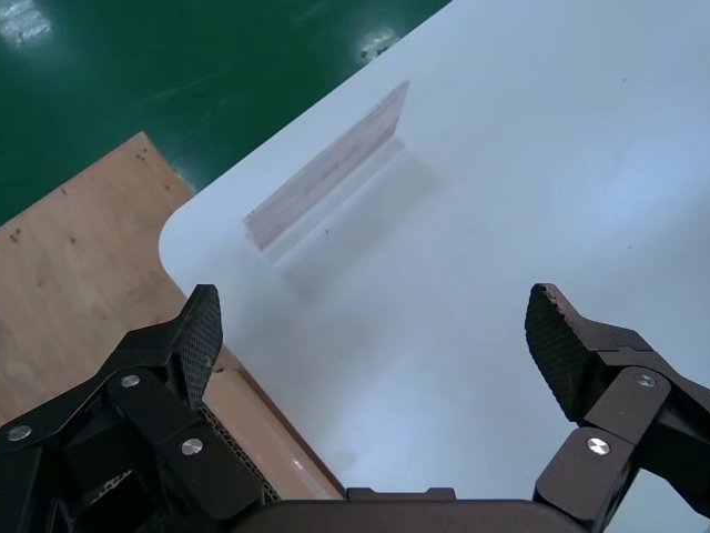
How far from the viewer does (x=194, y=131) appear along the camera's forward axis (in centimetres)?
116.8

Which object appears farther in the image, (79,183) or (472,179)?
(79,183)

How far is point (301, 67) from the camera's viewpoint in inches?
47.83

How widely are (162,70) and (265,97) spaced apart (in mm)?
262

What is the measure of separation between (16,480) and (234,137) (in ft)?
3.87

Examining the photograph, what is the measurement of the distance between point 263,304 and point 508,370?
0.834 ft

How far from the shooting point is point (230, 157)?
3.850 ft

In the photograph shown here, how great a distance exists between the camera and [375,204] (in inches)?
19.40

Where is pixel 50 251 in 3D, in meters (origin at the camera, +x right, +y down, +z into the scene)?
(-0.711, -0.035, 1.091)

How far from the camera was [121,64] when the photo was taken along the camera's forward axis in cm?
116.6

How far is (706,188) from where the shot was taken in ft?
1.79

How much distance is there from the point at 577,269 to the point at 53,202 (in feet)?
3.69

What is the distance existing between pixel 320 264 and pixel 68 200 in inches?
36.12

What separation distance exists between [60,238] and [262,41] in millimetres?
687

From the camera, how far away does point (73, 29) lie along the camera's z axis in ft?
3.81

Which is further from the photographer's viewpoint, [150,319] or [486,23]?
[150,319]

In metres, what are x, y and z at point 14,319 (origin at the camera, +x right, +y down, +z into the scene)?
(-0.779, 0.121, 1.063)

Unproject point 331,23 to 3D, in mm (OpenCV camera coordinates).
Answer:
(-63, -620, 1236)

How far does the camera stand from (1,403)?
3.417ft

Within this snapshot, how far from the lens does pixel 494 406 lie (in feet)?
1.59

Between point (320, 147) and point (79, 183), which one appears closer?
point (320, 147)
